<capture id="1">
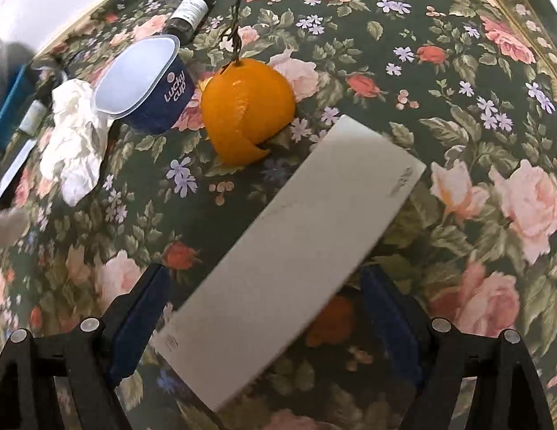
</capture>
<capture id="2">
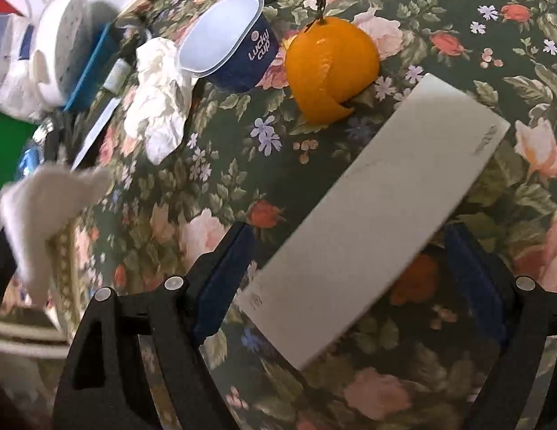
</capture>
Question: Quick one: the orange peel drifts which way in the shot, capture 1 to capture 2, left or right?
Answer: Right.

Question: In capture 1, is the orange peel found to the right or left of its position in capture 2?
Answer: Left.

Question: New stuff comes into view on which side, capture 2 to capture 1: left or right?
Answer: Right.

